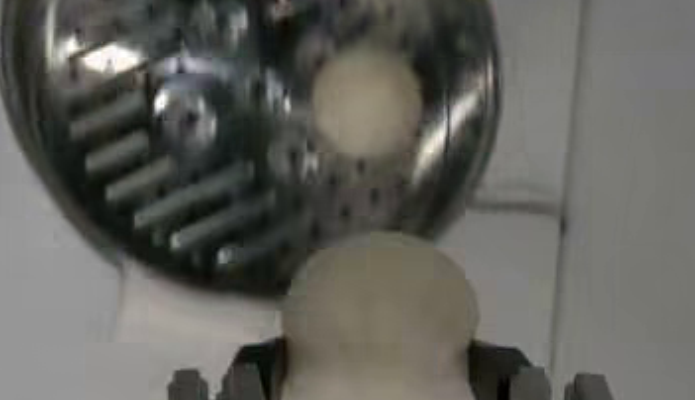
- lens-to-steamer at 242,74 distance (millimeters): 443
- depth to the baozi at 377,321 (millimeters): 221
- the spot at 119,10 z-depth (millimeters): 426
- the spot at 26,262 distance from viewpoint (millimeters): 524
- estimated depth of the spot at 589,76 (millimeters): 692
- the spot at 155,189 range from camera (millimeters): 417
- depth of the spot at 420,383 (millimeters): 216
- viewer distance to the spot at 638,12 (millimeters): 656
